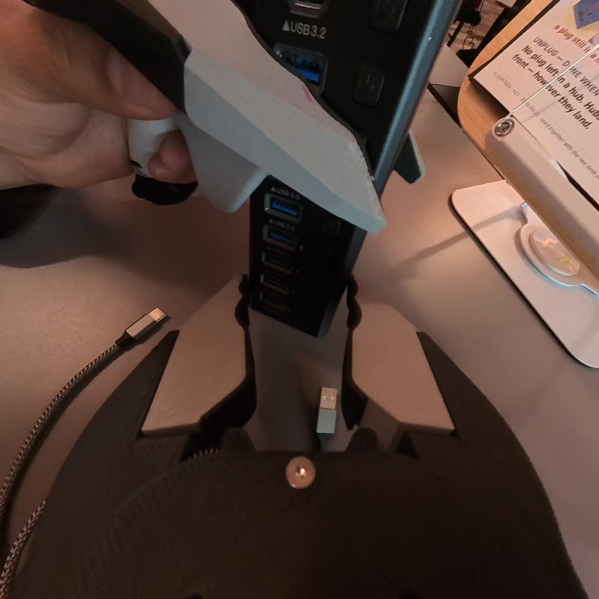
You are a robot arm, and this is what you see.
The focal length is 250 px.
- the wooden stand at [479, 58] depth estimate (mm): 212
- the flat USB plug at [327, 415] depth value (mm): 154
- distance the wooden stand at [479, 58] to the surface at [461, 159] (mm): 149
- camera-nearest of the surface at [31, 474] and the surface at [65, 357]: surface at [31, 474]
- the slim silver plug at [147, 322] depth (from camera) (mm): 152
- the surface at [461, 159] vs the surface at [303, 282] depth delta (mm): 224
